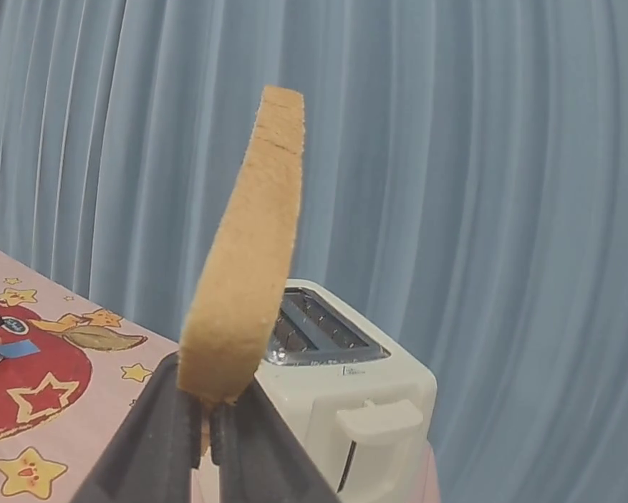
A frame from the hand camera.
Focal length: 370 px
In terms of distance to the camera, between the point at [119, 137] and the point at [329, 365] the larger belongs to the point at [119, 137].
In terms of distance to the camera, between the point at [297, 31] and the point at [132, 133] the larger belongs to the point at [132, 133].
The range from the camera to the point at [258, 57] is 92.6 cm.
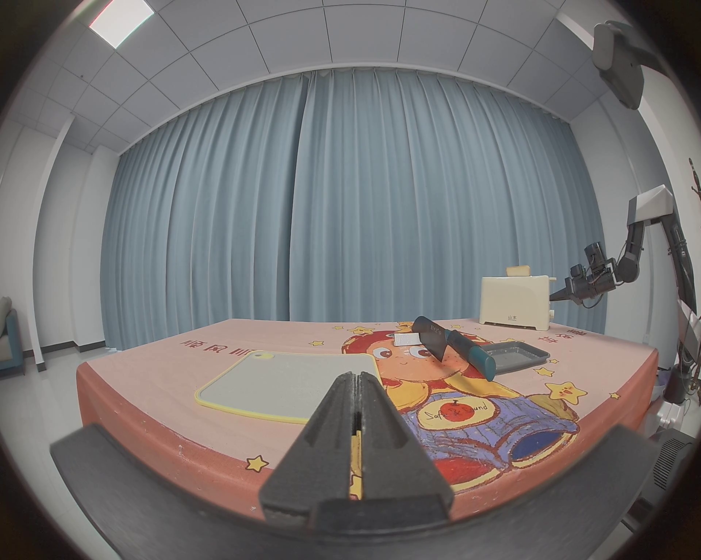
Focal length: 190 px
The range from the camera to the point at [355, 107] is 114.7 cm.
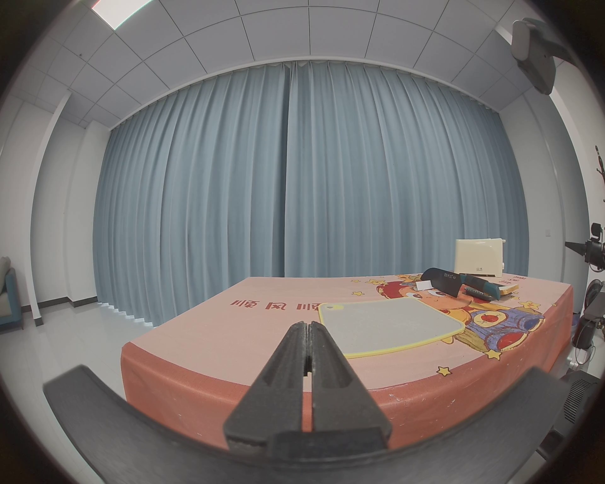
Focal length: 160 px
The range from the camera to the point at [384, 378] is 13.8 cm.
